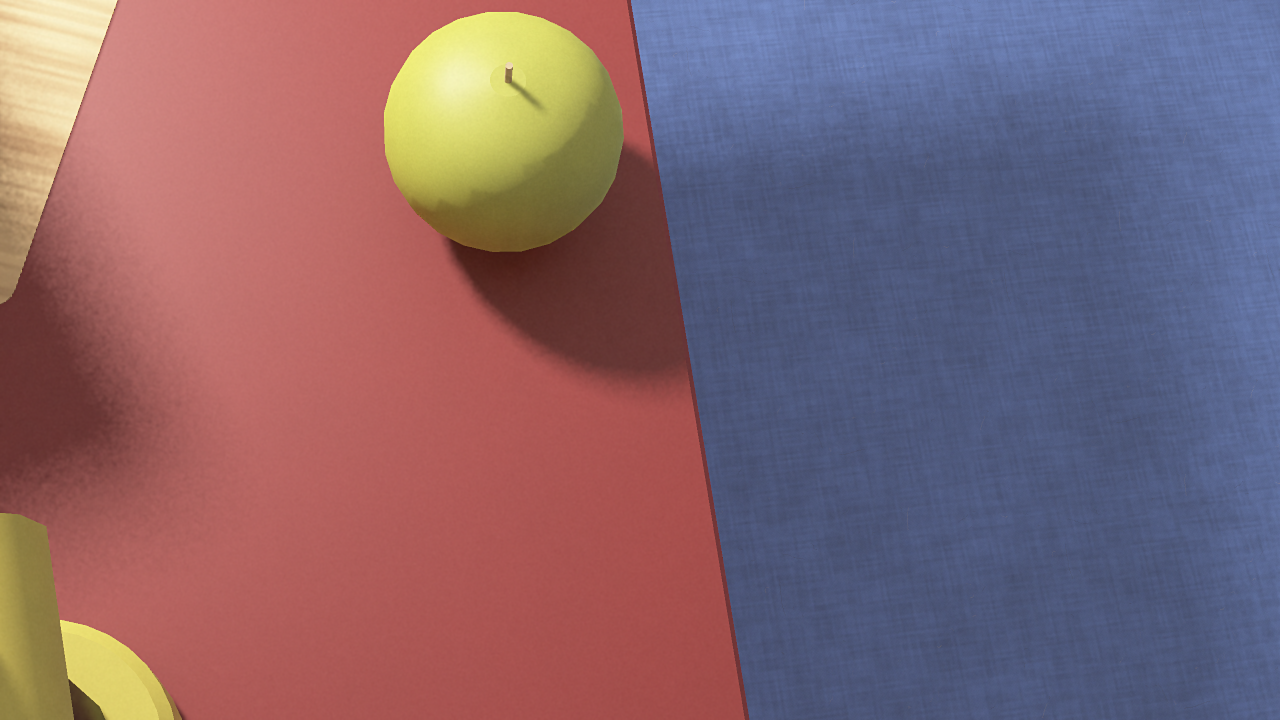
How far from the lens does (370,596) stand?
0.625 meters

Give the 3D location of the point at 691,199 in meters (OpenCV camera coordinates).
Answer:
(0.043, -0.133, 1.525)

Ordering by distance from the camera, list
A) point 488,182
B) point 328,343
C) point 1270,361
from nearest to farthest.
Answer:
point 488,182
point 328,343
point 1270,361

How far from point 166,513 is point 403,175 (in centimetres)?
14.1

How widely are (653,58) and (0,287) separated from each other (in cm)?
97.6

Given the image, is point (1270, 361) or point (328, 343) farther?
point (1270, 361)

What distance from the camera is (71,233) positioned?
65.7 cm

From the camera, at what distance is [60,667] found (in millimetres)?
451

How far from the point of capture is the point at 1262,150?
1.598 metres

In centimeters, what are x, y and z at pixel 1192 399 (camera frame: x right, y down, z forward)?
(45.4, 3.2, 151.3)

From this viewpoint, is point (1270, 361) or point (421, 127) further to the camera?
point (1270, 361)

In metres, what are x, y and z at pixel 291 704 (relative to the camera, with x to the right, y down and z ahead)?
(-0.116, 0.114, 0.611)

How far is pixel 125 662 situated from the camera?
22.66 inches

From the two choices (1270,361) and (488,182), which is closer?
(488,182)

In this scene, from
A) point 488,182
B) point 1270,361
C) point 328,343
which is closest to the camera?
point 488,182

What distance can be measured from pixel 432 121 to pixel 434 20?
0.341 feet

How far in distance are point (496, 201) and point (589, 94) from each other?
0.048m

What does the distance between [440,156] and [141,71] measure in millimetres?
143

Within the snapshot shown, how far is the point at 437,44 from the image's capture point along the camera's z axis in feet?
2.041

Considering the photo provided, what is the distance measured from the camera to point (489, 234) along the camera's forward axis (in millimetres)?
626

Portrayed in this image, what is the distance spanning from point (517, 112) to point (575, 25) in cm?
11.1

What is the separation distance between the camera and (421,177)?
0.618m

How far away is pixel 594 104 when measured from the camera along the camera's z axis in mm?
621
